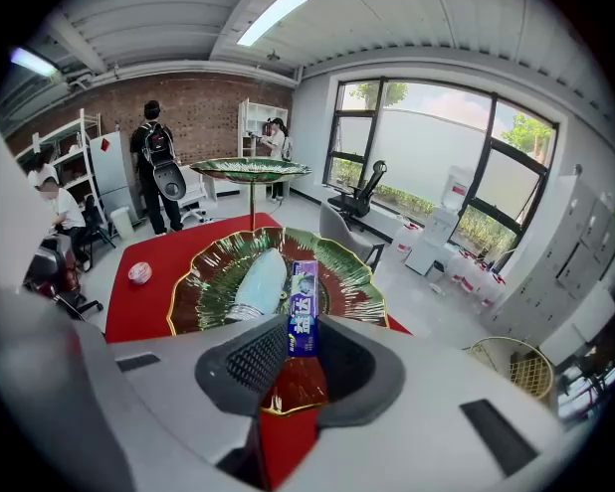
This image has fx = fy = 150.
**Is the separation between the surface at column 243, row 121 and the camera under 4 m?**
Yes.

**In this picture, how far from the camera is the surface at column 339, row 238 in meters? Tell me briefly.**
It's roughly 0.89 m from the lens.

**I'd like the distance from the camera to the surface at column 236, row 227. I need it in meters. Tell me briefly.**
It's about 0.57 m away.

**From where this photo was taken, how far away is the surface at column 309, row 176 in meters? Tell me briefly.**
Close to 3.18 m.

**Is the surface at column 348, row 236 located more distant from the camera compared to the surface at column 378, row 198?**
No.

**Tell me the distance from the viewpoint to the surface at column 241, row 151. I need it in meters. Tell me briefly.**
Estimated at 2.62 m.

